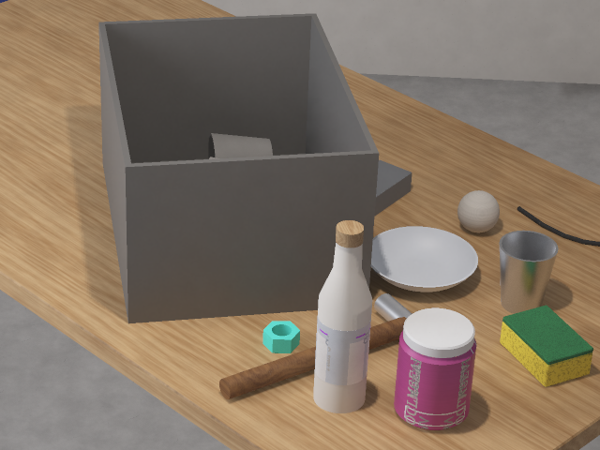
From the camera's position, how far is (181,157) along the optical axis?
2351mm

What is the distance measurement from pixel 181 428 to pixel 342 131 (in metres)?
1.269

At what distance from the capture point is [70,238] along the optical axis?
7.113 feet

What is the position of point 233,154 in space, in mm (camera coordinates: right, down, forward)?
(-90, -97, 2241)

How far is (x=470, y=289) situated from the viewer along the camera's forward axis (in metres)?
2.102

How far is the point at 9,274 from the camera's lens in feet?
6.859

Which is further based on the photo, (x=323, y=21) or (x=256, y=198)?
(x=323, y=21)

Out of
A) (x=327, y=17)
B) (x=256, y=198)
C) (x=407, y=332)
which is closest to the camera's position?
(x=407, y=332)

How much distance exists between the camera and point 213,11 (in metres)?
2.800

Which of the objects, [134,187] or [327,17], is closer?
[134,187]

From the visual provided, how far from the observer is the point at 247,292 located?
2.015m

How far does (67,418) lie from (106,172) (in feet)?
3.594

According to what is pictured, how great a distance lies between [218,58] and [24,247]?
15.05 inches

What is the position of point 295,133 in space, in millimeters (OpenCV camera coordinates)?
(-6, -132, 2364)

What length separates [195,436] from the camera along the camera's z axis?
3213 millimetres

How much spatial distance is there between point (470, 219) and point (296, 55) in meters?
0.344

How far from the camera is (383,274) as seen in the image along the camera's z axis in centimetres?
210.6
